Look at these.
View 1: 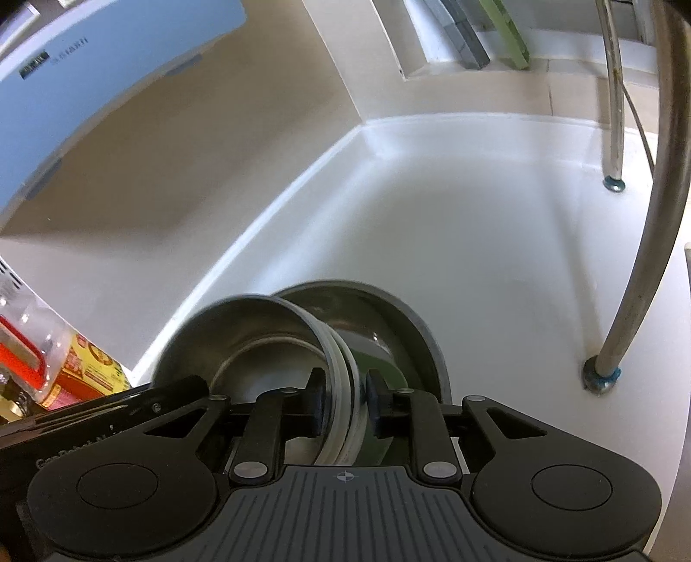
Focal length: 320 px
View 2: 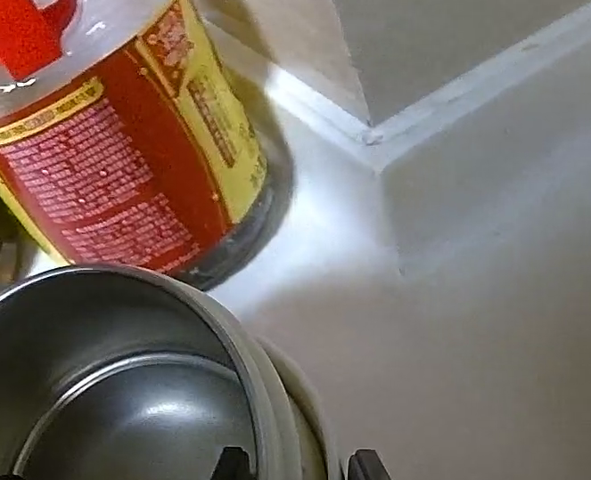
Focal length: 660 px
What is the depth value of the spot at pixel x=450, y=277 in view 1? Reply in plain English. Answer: The depth is 28.5 cm.
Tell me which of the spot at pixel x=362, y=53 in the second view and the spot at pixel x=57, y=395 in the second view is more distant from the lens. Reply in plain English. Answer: The spot at pixel x=362, y=53 in the second view, I'd say.
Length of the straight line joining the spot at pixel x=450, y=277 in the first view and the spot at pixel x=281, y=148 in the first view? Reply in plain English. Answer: Roughly 26.1 cm.
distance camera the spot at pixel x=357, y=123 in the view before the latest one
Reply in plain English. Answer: Somewhere near 46.0 cm.
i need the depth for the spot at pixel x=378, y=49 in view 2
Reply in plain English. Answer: Looks like 22.9 cm.
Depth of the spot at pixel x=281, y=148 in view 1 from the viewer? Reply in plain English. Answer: Estimated at 37.3 cm.
